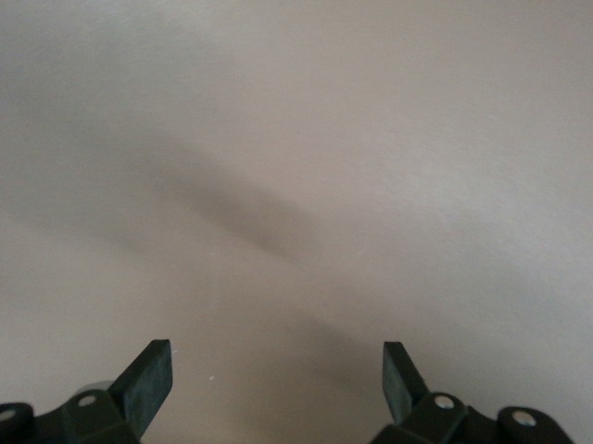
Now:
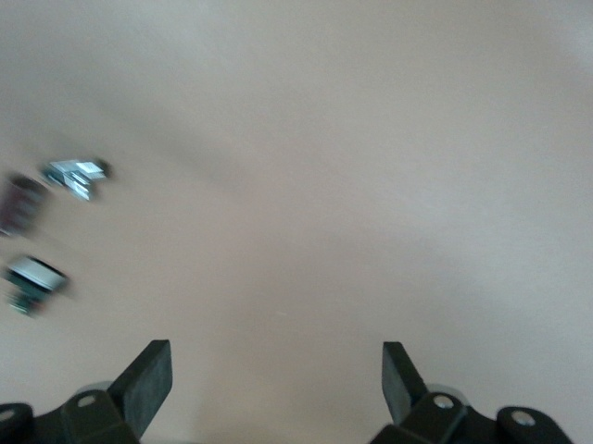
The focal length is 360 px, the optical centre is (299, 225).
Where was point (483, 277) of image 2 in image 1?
[515, 305]
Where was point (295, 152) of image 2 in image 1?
[193, 132]
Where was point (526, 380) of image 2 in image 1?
out of view
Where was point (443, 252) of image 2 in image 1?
[449, 273]
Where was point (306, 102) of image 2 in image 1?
[199, 47]
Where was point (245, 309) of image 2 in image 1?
hidden
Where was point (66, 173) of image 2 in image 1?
out of view
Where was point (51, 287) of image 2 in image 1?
out of view
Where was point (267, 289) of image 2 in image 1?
[183, 347]
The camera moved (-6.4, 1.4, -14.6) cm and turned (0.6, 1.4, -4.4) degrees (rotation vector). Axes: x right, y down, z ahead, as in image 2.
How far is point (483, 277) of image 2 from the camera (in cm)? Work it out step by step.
In image 1: (515, 305)
Lens distortion: small
With the camera's turn undone = (515, 305) rotated by (-0.6, -1.4, 4.4) degrees = (497, 324)
Parallax in y = 324 - 277 = 47 px
Pixels from centre = 324 - 225 = 99 px
Depth = (focal length · move down - pixels from centre · move ahead) / parallax = (360 · 1.4 - 99 · (-14.6)) / 47 = (504 - (-1445.4)) / 47 = 1949.4 / 47 = 41.5 cm
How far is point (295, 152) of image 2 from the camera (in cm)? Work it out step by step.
In image 1: (193, 132)
Lens distortion: small
With the camera's turn undone = (193, 132) rotated by (-0.6, -1.4, 4.4) degrees = (191, 127)
Parallax in x = 191 - 295 = -104 px
Pixels from centre = 191 - 299 = -108 px
Depth = (focal length · move right - pixels from centre · move ahead) / parallax = (360 · (-6.4) - (-108) · (-14.6)) / (-104) = (-2304 - 1576.8) / (-104) = -3880.8 / (-104) = 37.3 cm
